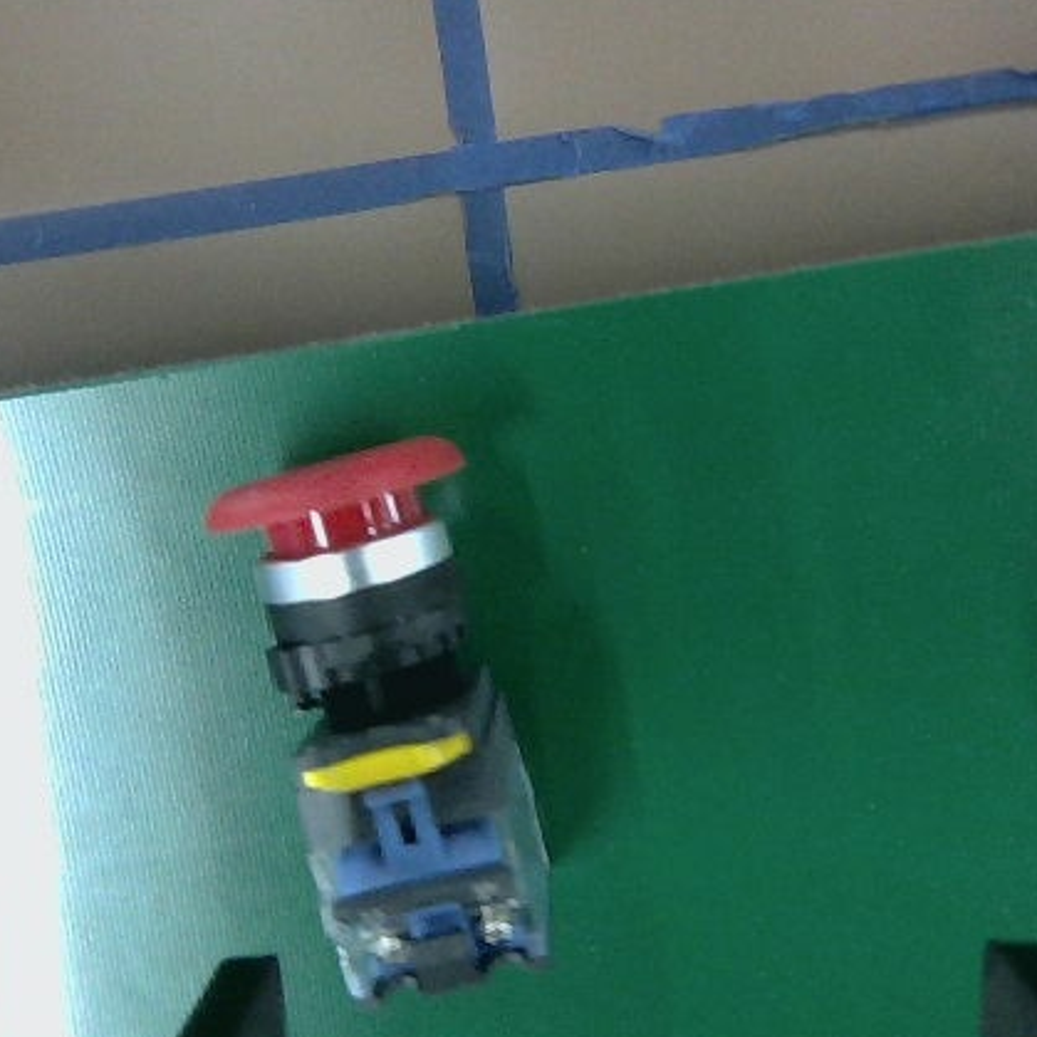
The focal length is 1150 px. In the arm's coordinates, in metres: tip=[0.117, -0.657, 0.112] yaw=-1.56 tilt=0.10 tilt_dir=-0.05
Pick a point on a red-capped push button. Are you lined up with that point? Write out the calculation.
Red-capped push button: at (372, 733)
Where the gripper would land: (610, 896)
Gap right in the image ≈ -0.036 m
Gap up in the image ≈ 0.033 m
Image right, in the arm's axes = (cos(yaw), sin(yaw)) = (cos(-1.56), sin(-1.56)) = (0.011, -1.000)
Image up, in the arm's axes = (-sin(yaw), cos(yaw)) = (1.000, 0.011)
Move = gap right × image right + gap up × image up = -0.036 × (0.011, -1.000) + 0.033 × (1.000, 0.011) = (0.033, 0.036) m
New position = tip + move = (0.117, -0.657) + (0.033, 0.036) = (0.150, -0.621) m
Length of the move = √(0.033² + 0.036²) = 0.049 m
Lined up (within 0.02 m)? 0.049 ≥ 0.02, so no
